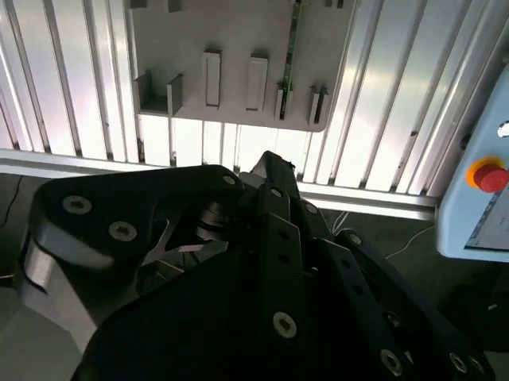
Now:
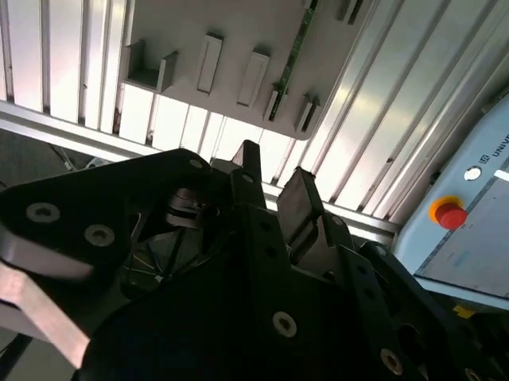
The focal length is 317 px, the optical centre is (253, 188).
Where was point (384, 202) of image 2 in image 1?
[417, 176]
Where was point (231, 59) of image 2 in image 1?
[232, 68]
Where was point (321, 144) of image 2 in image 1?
[339, 132]
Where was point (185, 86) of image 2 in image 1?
[195, 105]
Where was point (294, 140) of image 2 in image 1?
[310, 133]
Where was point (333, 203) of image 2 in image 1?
[364, 188]
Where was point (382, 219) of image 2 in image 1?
[418, 195]
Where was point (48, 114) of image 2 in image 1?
[81, 157]
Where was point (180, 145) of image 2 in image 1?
[203, 161]
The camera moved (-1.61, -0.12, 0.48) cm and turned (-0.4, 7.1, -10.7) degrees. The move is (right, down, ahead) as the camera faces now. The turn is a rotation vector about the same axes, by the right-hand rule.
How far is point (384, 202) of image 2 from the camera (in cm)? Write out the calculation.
Same point in image 1: (417, 176)
Lens distortion: small
With the camera's turn undone = (417, 176) rotated by (0.4, -7.1, 10.7) degrees = (370, 200)
Shift in x = 370 - 384 = -14 px
Pixels from centre = 370 - 253 = 117 px
Depth = (focal length * move right - pixels from centre * move ahead) / shift = (317 * (-1.61) - 117 * 0.48) / (-14) = (-510.37 - 56.16) / (-14) = -566.53 / (-14) = 40.5 cm
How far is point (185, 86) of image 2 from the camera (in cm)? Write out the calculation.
Same point in image 1: (195, 105)
Lens distortion: small
With the camera's turn undone = (195, 105) rotated by (0.4, -7.1, 10.7) degrees = (171, 87)
Shift in x = 171 - 185 = -14 px
Pixels from centre = 171 - 253 = -82 px
Depth = (focal length * move right - pixels from centre * move ahead) / shift = (317 * (-1.61) - (-82) * 0.48) / (-14) = (-510.37 - (-39.36)) / (-14) = -471.01 / (-14) = 33.6 cm
